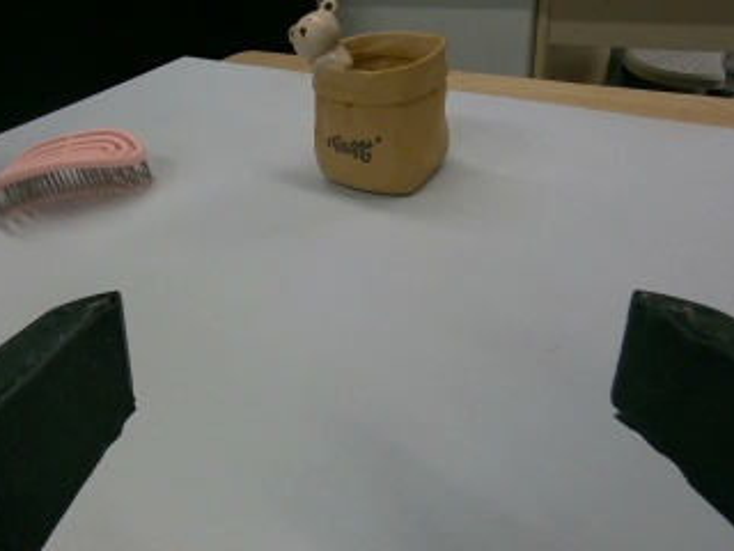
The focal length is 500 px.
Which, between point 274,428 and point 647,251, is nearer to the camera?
point 274,428

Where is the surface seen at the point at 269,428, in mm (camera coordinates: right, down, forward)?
(-38, 59, 190)

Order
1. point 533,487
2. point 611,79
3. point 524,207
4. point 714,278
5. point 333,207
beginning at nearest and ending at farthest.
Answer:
point 533,487, point 714,278, point 524,207, point 333,207, point 611,79

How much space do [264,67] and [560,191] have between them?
0.399 meters

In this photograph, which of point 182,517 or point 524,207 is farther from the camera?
point 524,207

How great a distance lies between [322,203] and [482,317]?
136 millimetres

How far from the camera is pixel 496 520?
156 millimetres

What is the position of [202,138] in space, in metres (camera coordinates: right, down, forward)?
(-0.143, -0.118, 0.421)

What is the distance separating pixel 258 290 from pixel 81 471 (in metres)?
0.186

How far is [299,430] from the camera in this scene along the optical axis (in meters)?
0.187

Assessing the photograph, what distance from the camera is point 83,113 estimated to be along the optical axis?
1.721 ft

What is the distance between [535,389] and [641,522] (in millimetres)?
52

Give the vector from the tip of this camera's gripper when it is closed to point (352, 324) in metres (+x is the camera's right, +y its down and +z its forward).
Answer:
(-0.006, 0.016, 0.115)

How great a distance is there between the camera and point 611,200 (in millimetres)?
279

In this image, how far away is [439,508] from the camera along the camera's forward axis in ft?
0.526

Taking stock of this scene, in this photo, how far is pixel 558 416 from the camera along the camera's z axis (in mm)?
181

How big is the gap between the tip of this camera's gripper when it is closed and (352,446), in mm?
87

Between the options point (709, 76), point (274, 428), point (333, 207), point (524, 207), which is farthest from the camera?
point (709, 76)

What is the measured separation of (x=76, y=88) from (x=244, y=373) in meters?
1.351

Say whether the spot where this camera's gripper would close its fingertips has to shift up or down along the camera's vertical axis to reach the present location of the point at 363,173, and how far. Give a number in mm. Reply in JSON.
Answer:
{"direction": "up", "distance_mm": 68}

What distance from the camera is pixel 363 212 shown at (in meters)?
0.300

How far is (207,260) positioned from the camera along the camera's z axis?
28.1 centimetres

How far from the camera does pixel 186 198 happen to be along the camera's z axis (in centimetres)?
34.2

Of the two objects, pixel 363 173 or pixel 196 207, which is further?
pixel 196 207

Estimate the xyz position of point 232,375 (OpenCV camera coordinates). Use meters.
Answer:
(-0.058, 0.043, 0.212)

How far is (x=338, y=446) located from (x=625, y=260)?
0.159 meters

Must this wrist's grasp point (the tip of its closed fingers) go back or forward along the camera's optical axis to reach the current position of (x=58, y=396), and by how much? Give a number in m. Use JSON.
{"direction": "back", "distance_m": 0.047}
